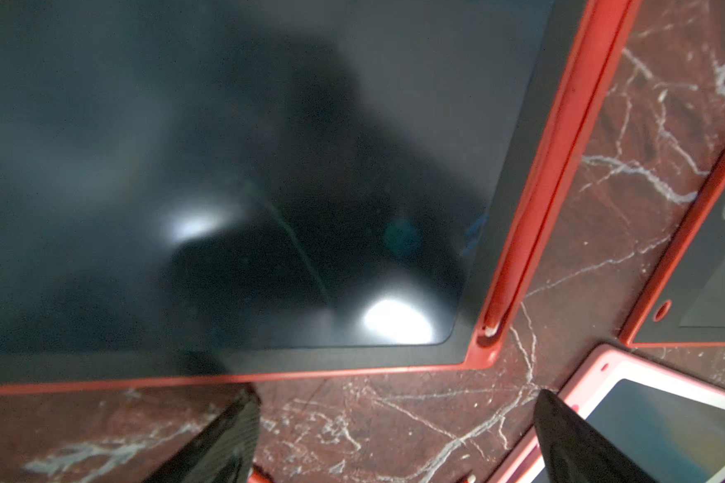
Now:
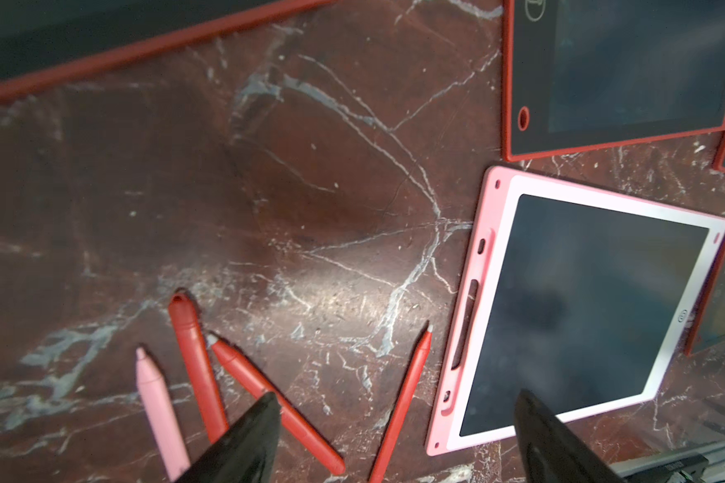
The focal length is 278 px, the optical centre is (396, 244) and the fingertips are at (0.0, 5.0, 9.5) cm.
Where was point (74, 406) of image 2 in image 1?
out of view
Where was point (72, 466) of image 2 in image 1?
out of view
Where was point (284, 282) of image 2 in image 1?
[344, 423]
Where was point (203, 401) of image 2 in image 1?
out of view
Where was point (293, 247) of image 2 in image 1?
[368, 393]
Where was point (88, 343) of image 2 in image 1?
[107, 457]
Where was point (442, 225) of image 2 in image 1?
[528, 390]
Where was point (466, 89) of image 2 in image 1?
[617, 268]
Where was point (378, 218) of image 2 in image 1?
[467, 376]
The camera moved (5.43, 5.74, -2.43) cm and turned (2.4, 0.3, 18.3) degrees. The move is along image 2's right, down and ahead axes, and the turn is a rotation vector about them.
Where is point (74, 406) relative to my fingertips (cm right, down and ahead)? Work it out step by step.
Same point in image 1: out of view, so can't triangulate
Depth by eye ≈ 11.4 cm
Right of the camera ≈ -13.3 cm
Down from the camera ≈ 6.3 cm
Offset = (right, down, depth) − fingertips = (-13.3, 6.3, 11.4) − (0.0, 5.0, 9.5) = (-13.3, 1.3, 1.9) cm
Between the fingers? no
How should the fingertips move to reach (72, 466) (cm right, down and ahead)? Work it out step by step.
Same point in image 1: out of view, so can't triangulate
Depth by eye ≈ 12.0 cm
Right of the camera ≈ -14.1 cm
Down from the camera ≈ 9.0 cm
Offset = (right, down, depth) − fingertips = (-14.1, 9.0, 12.0) − (0.0, 5.0, 9.5) = (-14.1, 4.0, 2.5) cm
Between the fingers? no
